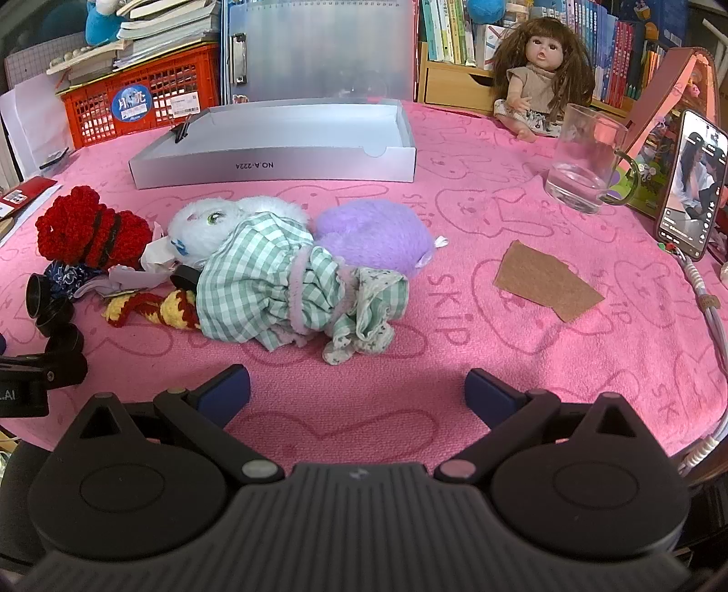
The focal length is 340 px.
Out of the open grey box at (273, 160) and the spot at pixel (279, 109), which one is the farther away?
The spot at pixel (279, 109), I'd say.
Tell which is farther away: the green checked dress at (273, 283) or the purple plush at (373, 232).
It would be the purple plush.
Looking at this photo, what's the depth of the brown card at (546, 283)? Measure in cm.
The camera is 21.0 centimetres from the brown card at (546, 283).
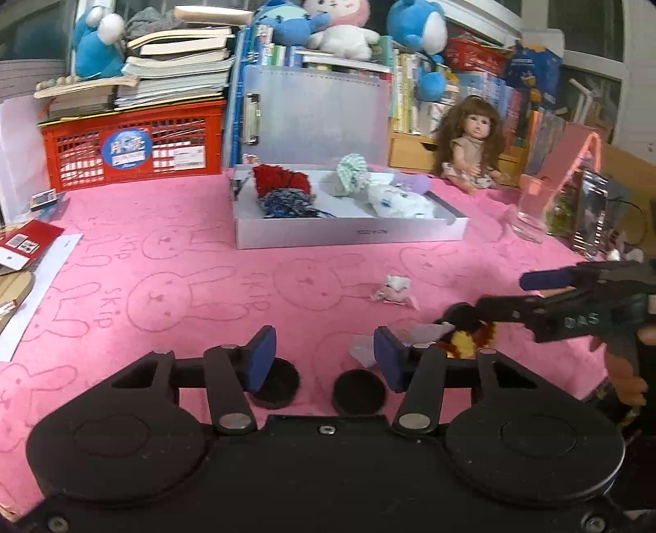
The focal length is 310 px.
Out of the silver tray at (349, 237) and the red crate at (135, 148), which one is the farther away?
The red crate, I'd say.
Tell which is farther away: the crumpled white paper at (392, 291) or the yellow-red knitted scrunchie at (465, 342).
It would be the crumpled white paper.
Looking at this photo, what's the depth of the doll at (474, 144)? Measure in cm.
The camera is 64.6 centimetres from the doll at (474, 144).
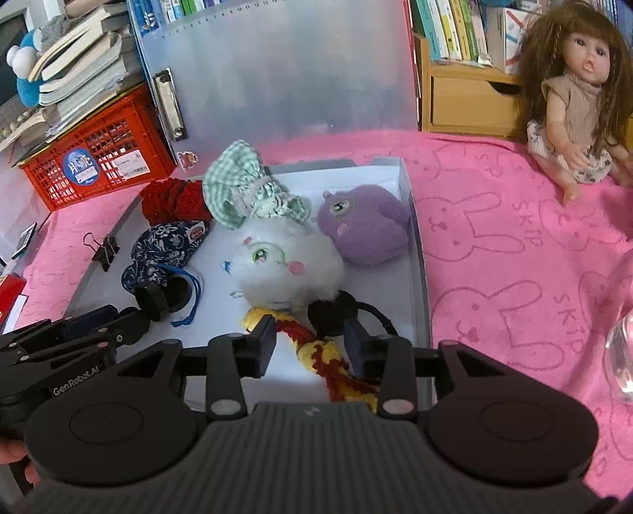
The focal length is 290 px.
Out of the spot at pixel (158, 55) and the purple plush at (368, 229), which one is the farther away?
The spot at pixel (158, 55), I'd say.
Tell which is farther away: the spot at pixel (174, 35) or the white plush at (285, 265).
It would be the spot at pixel (174, 35).
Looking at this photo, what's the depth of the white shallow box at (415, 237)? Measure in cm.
The camera is 19.7 centimetres from the white shallow box at (415, 237).
